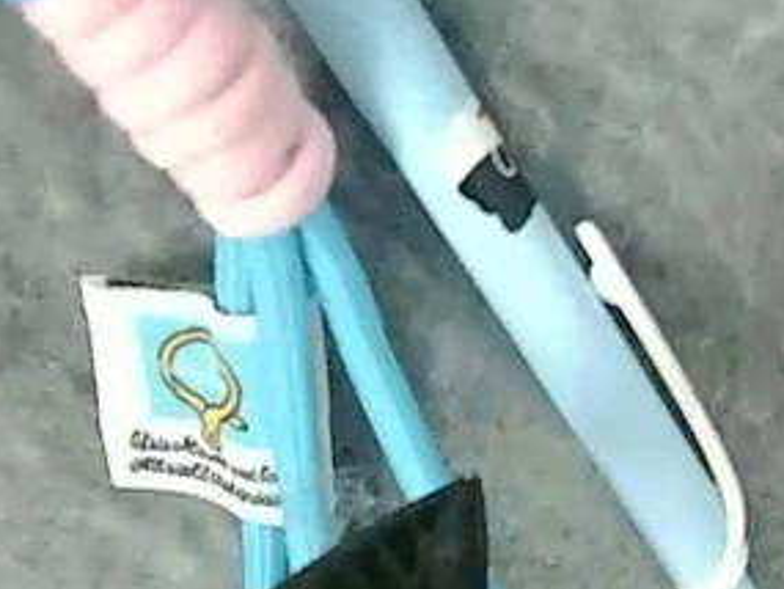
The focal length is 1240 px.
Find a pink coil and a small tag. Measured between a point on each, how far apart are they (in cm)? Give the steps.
Pink coil: at (144, 23), depth ≈ 10.6 cm
Small tag: at (169, 359), depth ≈ 14.8 cm
Offset in the image plane ≈ 3.2 cm
Depth offset = 14.8 − 10.6 = 4.2 cm
Total distance = √(offset in the image plane² + depth offset²) = √(3.2² + 4.2²) = 5.3 cm
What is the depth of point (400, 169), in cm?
14.0
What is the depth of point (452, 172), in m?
0.132
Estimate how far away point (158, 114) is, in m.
0.111
